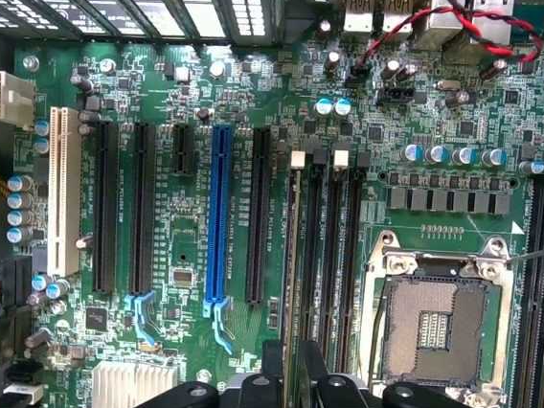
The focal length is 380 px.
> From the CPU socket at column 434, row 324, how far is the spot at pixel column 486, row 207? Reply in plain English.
The straight-line distance between the CPU socket at column 434, row 324 and the spot at pixel column 486, row 207 is 6.6 centimeters.
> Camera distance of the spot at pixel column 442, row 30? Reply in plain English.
The spot at pixel column 442, row 30 is at a depth of 16.9 centimeters.
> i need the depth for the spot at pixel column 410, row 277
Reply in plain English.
The spot at pixel column 410, row 277 sits 19.9 centimeters from the camera.
